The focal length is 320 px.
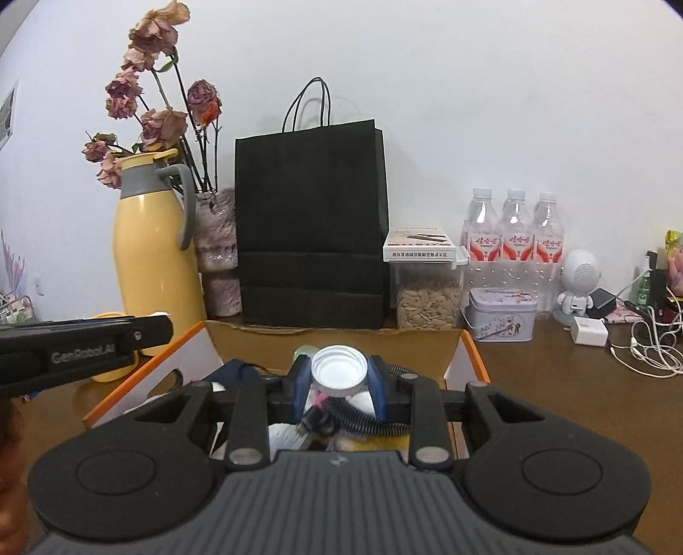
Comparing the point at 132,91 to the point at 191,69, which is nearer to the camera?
the point at 132,91

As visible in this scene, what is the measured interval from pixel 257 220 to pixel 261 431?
488mm

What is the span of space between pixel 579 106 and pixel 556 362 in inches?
18.43

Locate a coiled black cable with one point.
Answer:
(354, 421)

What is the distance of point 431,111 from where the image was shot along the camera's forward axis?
1.596 feet

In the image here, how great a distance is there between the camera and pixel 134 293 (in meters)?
0.41

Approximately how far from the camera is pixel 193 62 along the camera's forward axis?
0.55 metres

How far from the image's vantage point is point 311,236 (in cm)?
49.6

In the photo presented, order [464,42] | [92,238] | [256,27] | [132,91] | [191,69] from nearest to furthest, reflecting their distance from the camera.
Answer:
[132,91] < [464,42] < [256,27] < [191,69] < [92,238]

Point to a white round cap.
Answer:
[340, 372]

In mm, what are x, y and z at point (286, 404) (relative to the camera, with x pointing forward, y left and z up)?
(89, 16, -36)

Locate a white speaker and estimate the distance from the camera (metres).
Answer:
(581, 278), 0.438 metres

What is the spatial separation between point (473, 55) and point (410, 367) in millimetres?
542

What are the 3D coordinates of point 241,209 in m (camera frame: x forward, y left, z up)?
(0.517, 0.169, 0.130)

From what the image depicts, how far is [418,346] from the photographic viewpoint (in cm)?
35.0

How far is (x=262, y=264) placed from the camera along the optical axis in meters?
0.53

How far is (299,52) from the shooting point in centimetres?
50.1

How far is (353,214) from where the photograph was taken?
1.522ft

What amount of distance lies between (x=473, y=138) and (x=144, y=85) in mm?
790

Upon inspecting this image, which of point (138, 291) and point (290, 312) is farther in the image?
point (290, 312)
